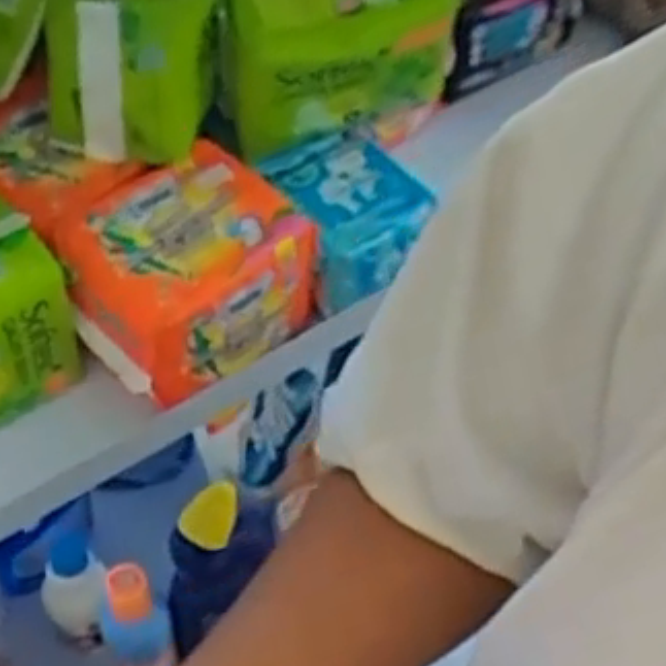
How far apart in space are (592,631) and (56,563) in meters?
0.593

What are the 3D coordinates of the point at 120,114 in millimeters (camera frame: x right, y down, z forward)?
(-113, -116, 634)

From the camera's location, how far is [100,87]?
0.629m

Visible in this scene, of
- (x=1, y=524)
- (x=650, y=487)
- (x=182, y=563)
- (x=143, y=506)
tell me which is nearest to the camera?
(x=650, y=487)

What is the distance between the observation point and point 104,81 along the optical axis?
0.629 m

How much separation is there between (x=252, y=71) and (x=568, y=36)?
0.312 m

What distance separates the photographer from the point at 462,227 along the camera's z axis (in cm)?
37.2

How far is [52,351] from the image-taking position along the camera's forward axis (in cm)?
61.7

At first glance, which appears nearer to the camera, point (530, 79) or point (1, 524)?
point (1, 524)

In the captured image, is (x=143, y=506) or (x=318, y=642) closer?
(x=318, y=642)

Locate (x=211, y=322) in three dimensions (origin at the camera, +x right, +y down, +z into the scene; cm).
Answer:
(-6.2, -0.5, 60.7)

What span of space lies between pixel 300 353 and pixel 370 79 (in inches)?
6.11

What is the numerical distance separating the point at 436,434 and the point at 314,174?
314 mm

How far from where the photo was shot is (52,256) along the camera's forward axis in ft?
1.931

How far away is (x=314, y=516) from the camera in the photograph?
467mm

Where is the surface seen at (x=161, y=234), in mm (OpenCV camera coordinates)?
(-88, -51, 617)

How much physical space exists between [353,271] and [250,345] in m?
0.070

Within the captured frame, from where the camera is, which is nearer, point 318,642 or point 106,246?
point 318,642

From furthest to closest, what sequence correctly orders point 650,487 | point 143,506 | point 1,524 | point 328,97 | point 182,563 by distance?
1. point 143,506
2. point 182,563
3. point 328,97
4. point 1,524
5. point 650,487

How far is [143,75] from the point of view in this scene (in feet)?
2.036

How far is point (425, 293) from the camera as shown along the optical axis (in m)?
0.386

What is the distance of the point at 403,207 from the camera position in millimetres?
666

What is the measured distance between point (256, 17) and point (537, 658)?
1.234 feet
